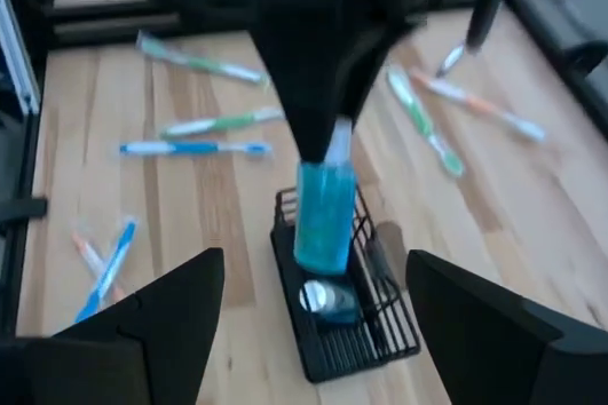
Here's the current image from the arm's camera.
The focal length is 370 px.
Operator: how far to the holder @ (342, 348) from the fingertips
(in cm)
Robot: about 28 centimeters
